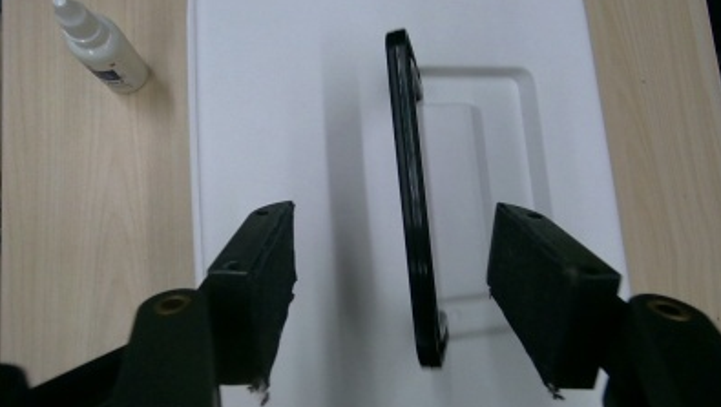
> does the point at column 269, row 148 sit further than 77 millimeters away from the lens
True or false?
true
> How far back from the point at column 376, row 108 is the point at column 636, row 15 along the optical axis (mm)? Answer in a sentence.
The point at column 636, row 15 is farther by 217 millimeters.
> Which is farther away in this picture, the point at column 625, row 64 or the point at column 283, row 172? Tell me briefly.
The point at column 625, row 64, by depth.
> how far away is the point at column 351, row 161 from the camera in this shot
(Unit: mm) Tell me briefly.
About 150 millimeters from the camera.
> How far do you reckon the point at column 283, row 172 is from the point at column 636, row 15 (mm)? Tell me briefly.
About 398 millimeters apart.
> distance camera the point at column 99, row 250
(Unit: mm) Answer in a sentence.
Its depth is about 265 millimeters.
